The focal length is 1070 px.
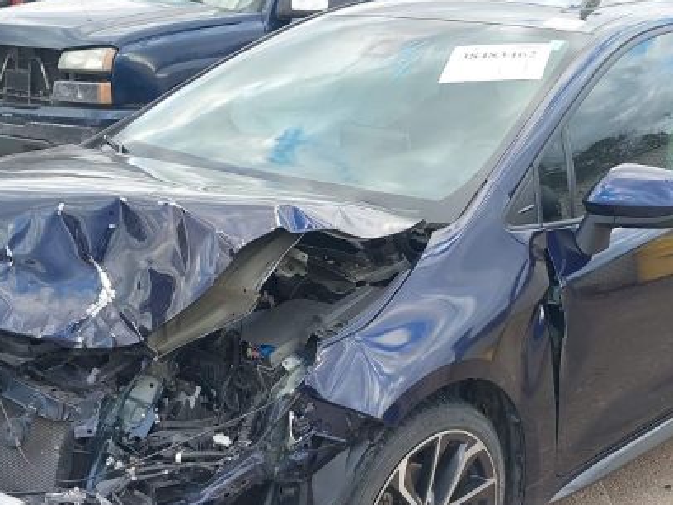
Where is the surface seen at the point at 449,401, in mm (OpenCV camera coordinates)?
(300, 397, 2834)

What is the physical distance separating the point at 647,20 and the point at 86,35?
3.92 metres

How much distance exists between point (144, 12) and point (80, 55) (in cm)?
80

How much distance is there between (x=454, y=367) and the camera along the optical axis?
8.95ft

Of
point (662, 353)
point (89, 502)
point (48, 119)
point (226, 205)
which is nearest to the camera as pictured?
point (89, 502)

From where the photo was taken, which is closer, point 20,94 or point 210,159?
point 210,159

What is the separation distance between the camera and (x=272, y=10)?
298 inches

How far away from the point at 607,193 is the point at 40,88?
15.3 feet

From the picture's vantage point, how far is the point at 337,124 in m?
3.54

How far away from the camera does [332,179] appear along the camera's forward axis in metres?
3.30

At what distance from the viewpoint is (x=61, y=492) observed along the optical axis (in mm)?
2409

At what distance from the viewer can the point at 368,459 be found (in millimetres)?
2606

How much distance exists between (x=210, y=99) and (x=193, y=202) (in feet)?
4.25

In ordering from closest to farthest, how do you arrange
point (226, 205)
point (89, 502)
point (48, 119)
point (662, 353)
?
point (89, 502), point (226, 205), point (662, 353), point (48, 119)

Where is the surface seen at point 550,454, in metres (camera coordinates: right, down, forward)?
(0.64, 0.60, 3.17)

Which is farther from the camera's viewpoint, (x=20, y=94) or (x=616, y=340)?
(x=20, y=94)

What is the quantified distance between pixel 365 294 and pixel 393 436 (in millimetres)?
379

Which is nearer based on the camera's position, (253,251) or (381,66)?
(253,251)

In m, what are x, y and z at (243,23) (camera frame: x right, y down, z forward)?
(-0.62, -1.52, 7.32)

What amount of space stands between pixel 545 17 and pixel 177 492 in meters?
2.18

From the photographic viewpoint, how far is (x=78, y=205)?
2.77m

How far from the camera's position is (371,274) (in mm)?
2866

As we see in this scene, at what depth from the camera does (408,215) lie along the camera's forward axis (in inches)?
119
